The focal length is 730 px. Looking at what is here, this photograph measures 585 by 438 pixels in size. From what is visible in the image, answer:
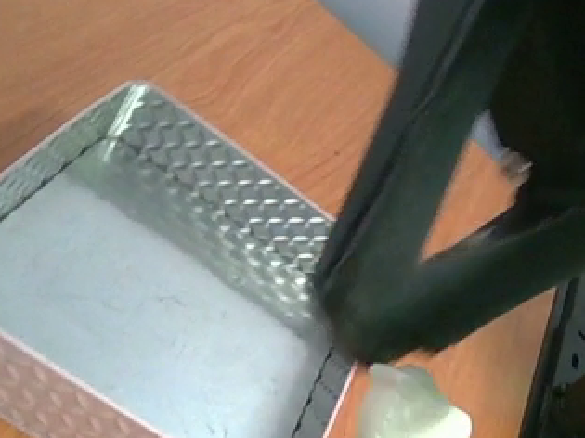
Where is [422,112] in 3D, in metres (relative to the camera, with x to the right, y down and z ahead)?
(0.017, -0.014, 0.095)

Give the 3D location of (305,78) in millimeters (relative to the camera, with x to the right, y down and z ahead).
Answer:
(12, -109, 581)

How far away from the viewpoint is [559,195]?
13.1cm

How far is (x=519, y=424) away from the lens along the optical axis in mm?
455

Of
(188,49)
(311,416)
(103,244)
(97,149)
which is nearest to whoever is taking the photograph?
(311,416)

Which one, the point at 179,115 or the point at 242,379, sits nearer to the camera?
the point at 242,379

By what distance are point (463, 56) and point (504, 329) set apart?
1.457 ft

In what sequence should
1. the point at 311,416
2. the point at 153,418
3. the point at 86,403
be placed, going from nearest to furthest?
1. the point at 86,403
2. the point at 153,418
3. the point at 311,416

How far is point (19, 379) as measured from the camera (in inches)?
10.97

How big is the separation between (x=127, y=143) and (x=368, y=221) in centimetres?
34.5

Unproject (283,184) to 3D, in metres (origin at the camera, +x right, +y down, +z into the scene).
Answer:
(-0.004, -0.018, 0.407)

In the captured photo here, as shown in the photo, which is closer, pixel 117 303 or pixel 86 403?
pixel 86 403

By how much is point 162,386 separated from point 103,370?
0.028 meters

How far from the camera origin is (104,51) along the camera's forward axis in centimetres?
47.7

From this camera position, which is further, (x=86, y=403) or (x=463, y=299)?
(x=86, y=403)

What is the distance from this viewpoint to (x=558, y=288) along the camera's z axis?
0.583 metres

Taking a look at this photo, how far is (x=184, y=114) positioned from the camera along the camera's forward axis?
15.62 inches

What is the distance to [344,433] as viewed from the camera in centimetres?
37.8

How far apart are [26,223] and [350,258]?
0.995 ft

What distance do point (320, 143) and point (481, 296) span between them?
439mm

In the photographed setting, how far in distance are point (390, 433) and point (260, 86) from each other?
47.6 cm

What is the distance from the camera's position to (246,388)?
36.3 centimetres

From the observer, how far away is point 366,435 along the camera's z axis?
0.088 meters
